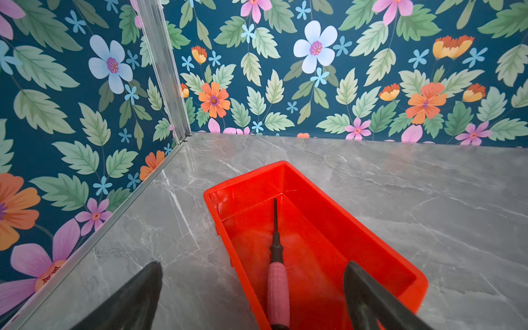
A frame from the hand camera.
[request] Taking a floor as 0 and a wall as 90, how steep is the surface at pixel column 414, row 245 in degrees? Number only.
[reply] 0
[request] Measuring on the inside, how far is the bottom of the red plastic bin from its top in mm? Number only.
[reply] 57
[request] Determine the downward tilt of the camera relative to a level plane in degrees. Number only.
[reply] 35
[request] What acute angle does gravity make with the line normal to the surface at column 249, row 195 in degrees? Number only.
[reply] 88
